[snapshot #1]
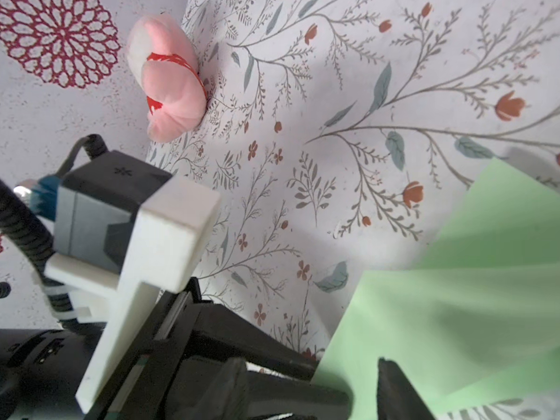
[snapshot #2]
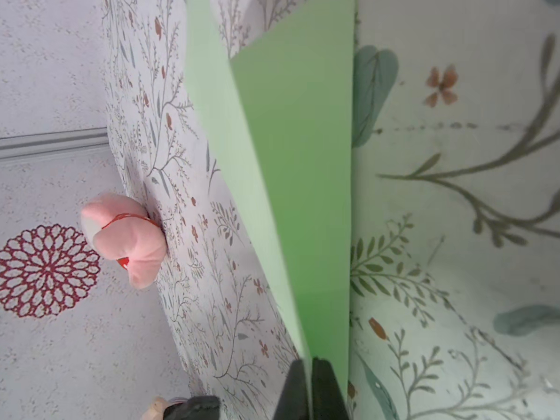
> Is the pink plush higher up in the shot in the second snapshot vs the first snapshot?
no
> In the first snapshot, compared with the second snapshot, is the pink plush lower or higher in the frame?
higher
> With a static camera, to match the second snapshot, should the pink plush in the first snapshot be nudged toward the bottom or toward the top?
toward the bottom
